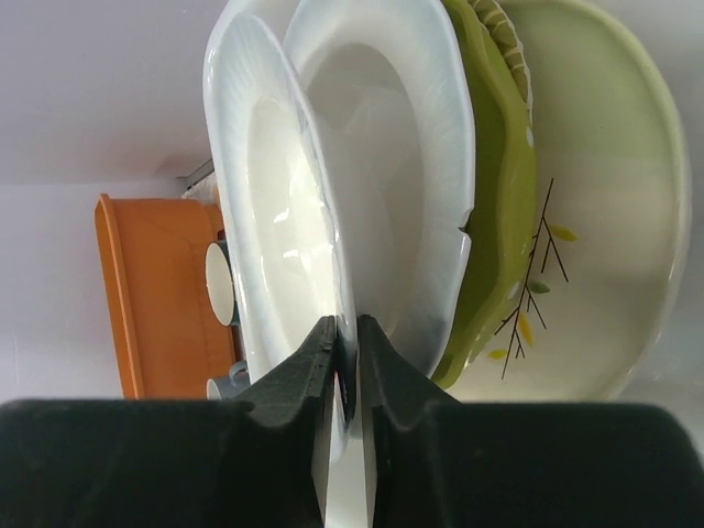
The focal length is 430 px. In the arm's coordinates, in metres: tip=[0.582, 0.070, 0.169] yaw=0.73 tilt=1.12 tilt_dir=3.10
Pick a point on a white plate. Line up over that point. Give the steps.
White plate: at (287, 259)
Spot straight below the gripper: (390, 315)
Gap right in the image ≈ -0.097 m
Gap up in the image ≈ 0.007 m
Image right, in the arm's axes = (cos(yaw), sin(yaw)) = (cos(0.73), sin(0.73)) = (0.745, 0.667)
Image up, in the arm's axes = (-sin(yaw), cos(yaw)) = (-0.667, 0.745)
Move = gap right × image right + gap up × image up = -0.097 × (0.745, 0.667) + 0.007 × (-0.667, 0.745) = (-0.077, -0.059) m
Goal = tip + move = (0.582, 0.070) + (-0.077, -0.059) = (0.505, 0.011) m
Length of the move = √((-0.077)² + (-0.059)²) = 0.097 m
Lined up before moving (within 0.02 m)? 0.097 ≥ 0.02, so no
